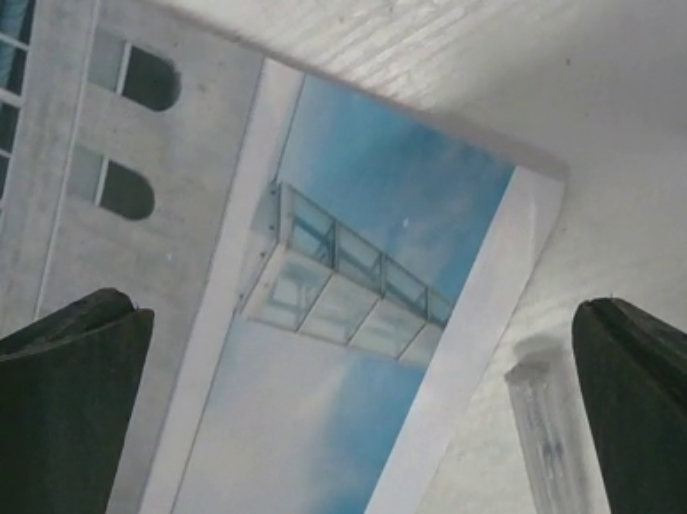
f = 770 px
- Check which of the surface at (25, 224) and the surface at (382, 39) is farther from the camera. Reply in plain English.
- Checking the surface at (25, 224) against the surface at (382, 39), the farther from the camera turns out to be the surface at (25, 224).
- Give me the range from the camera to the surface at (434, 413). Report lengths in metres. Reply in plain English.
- The camera sees the surface at (434, 413) at a depth of 0.229 m.
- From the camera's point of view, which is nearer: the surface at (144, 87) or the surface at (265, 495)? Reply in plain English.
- For the surface at (144, 87) versus the surface at (265, 495), closer to the camera is the surface at (144, 87).
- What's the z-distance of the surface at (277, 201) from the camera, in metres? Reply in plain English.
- Along the camera's viewing axis, the surface at (277, 201) is 0.223 m out.
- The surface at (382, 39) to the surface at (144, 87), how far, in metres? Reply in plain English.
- The distance separating the surface at (382, 39) and the surface at (144, 87) is roughly 0.074 m.
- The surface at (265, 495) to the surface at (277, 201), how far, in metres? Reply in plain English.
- The surface at (265, 495) and the surface at (277, 201) sit about 0.102 m from each other.
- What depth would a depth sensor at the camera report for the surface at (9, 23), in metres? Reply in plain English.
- Seen from the camera, the surface at (9, 23) lies at a depth of 0.233 m.
